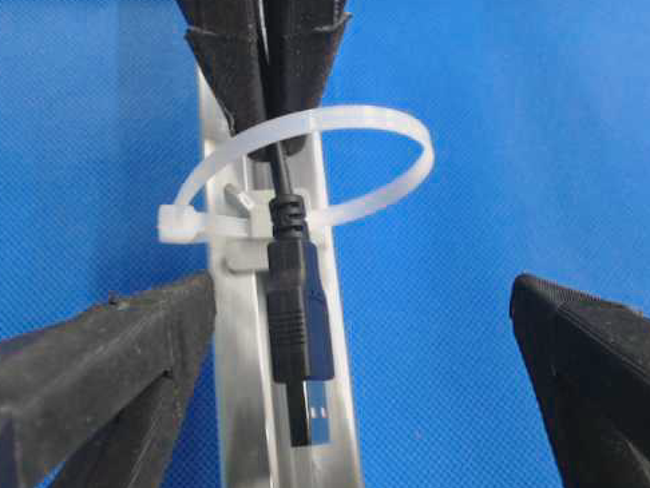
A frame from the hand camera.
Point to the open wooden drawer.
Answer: I don't see any open wooden drawer in this image.
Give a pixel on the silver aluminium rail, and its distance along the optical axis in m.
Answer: x=238, y=389, 0.171 m
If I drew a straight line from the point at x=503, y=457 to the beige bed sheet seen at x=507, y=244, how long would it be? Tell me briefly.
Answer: I can't answer that: there isn't a beige bed sheet in the photo.
